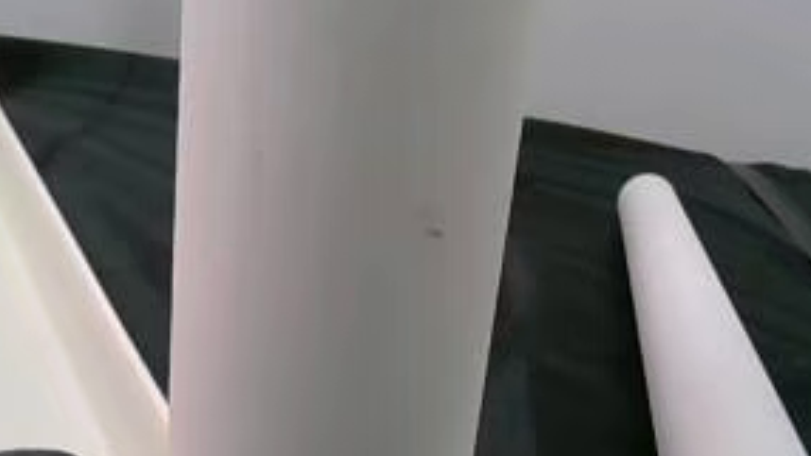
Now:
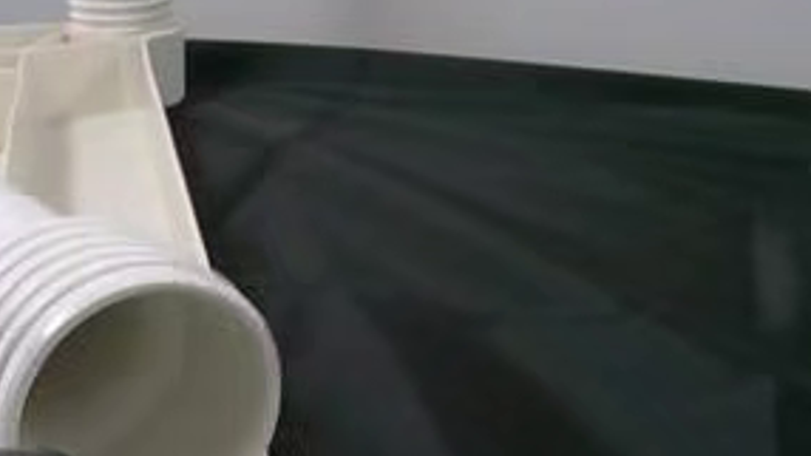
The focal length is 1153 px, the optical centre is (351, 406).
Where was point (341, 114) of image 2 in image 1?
[136, 113]
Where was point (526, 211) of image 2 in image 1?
hidden
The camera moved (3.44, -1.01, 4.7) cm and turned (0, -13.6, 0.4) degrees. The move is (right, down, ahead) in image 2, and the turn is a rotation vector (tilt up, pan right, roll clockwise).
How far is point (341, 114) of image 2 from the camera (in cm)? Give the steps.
Same point in image 1: (136, 113)
Lens distortion: small
Corrected for the turn = (136, 113) rotated by (0, 13.6, -0.4) degrees = (410, 118)
Parallax in x = 410 - 341 = 69 px
Pixels from centre = 410 - 351 = 59 px
Depth = (focal length * move right - pixels from centre * move ahead) / parallax = (1153 * 3.44 - 59 * 4.7) / 69 = (3966.32 - 277.3) / 69 = 3689.02 / 69 = 53.5 cm
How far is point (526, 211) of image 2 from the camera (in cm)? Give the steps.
Same point in image 1: hidden, so can't triangulate
Depth: about 44.7 cm
